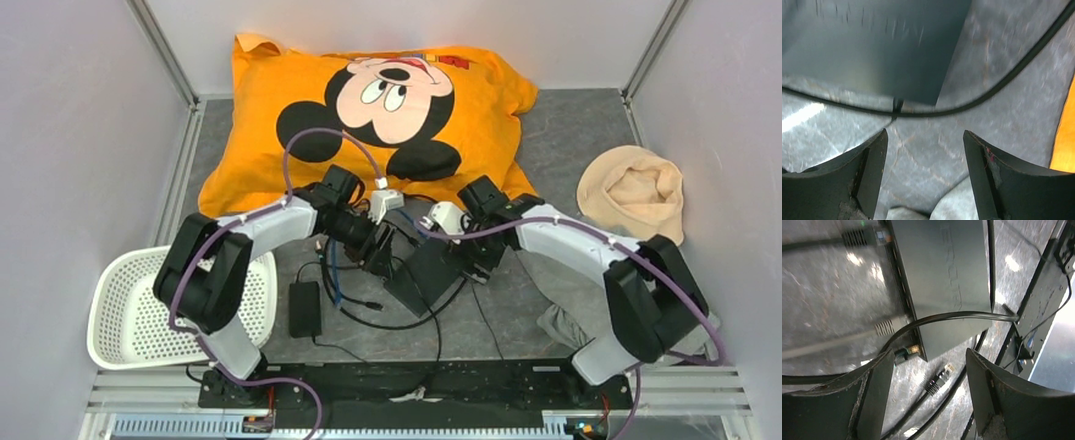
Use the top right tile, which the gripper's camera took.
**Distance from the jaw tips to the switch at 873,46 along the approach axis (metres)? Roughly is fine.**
0.04 m

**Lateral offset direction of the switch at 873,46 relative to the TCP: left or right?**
Left

